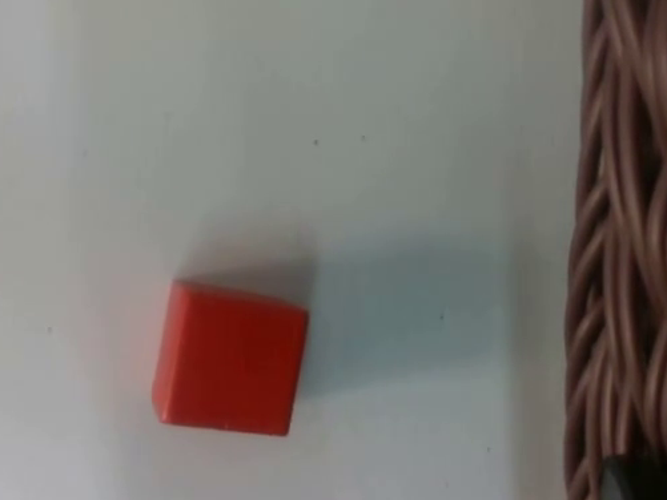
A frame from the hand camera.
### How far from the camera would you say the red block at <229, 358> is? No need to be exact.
Around 7 inches.

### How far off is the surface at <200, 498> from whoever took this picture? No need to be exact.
Around 8 inches.

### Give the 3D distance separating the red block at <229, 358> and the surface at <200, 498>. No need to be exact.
Around 2 inches.

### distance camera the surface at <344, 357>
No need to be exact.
Around 9 inches.

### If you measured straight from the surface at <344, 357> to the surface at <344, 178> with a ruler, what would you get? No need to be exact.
Around 2 inches.

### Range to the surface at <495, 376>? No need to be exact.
Around 9 inches.

